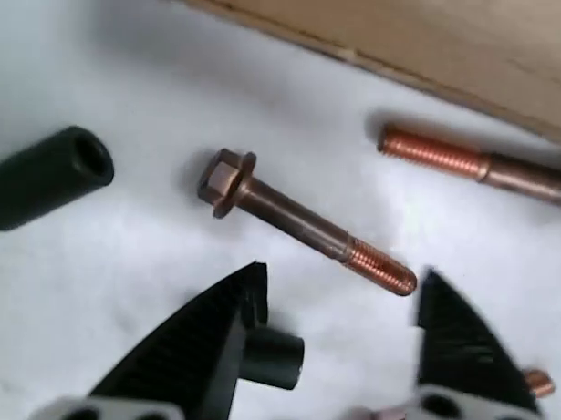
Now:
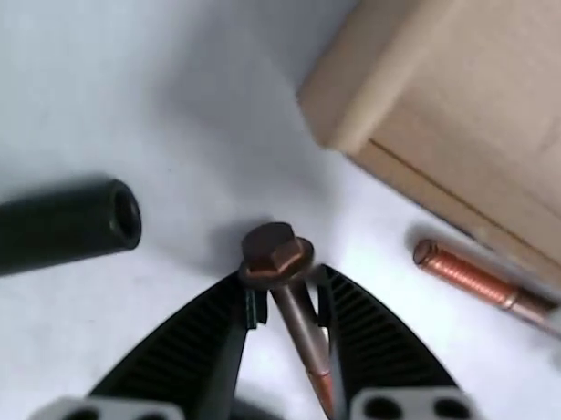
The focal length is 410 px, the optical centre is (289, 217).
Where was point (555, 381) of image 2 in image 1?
out of view
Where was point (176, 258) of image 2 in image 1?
[153, 190]
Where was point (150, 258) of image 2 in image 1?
[131, 194]
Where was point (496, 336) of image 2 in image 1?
[485, 215]
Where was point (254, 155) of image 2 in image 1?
[196, 72]
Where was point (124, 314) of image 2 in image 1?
[123, 253]
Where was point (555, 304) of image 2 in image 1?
[540, 168]
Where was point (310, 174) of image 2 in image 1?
[254, 80]
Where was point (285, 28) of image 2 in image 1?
out of view
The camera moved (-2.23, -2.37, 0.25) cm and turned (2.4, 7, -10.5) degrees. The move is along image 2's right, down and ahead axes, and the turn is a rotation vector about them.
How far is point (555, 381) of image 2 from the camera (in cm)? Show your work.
Same point in image 1: out of view, so can't triangulate
Estimated depth ≈ 13.9 cm
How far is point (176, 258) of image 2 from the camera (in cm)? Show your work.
Same point in image 1: (153, 190)
Lens distortion: small
Corrected for the turn = (153, 190) rotated by (-2.4, -7, 10.5) degrees = (102, 176)
Disparity in y = 176 - 258 = -82 px
Pixels from centre = 176 - 217 = -41 px
Depth = (focal length · move down - pixels from centre · move ahead) / disparity = (410 · (-2.37) - (-41) · 0.25) / (-82) = (-971.7 - (-10.25)) / (-82) = -961.45 / (-82) = 11.7 cm
